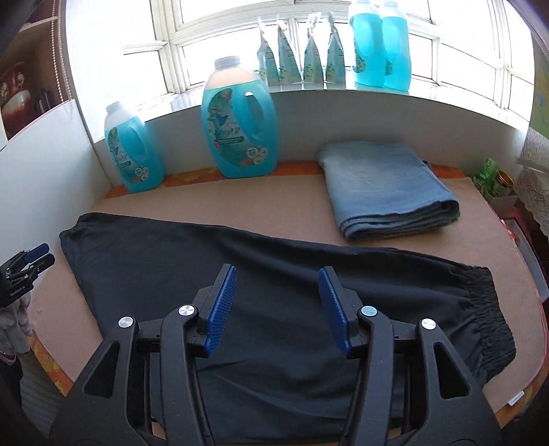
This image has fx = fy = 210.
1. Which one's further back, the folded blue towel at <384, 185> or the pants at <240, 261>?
folded blue towel
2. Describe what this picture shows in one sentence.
Robot grippers with blue-tipped fingers reach over a dark garment spread on a table, with a folded blue cloth item behind it and blue bottles near a window.
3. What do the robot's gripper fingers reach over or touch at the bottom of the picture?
They are over a dark piece of fabric that is spread out.
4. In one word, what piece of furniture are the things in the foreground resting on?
Table
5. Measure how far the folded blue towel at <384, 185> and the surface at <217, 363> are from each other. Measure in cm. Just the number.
39.0
